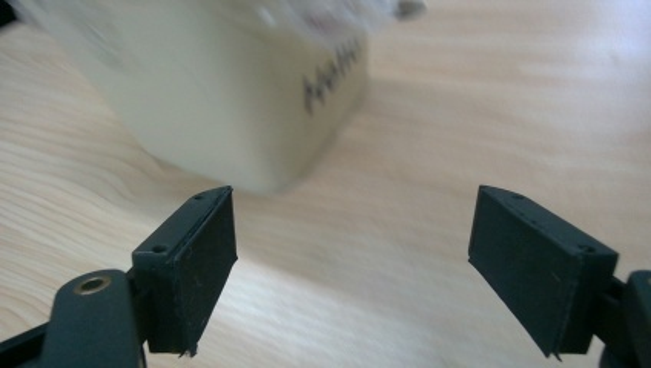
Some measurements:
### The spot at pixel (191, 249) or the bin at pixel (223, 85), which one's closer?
Of the bin at pixel (223, 85) and the spot at pixel (191, 249), the one in front from the camera's view is the spot at pixel (191, 249).

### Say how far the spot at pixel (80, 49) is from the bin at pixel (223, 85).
The estimated distance from the bin at pixel (223, 85) to the spot at pixel (80, 49) is 3.4 inches.

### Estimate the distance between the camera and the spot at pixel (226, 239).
The distance between the camera and the spot at pixel (226, 239) comes out to 3.6 inches.

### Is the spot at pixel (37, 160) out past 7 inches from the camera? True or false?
True

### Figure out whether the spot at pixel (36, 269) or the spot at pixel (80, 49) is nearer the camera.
Comparing the spot at pixel (80, 49) and the spot at pixel (36, 269), the smaller distance from the camera belongs to the spot at pixel (80, 49).

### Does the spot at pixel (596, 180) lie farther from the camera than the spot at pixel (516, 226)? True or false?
True

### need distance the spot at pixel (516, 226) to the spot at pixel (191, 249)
The real-world distance between the spot at pixel (516, 226) and the spot at pixel (191, 249) is approximately 3.0 inches.

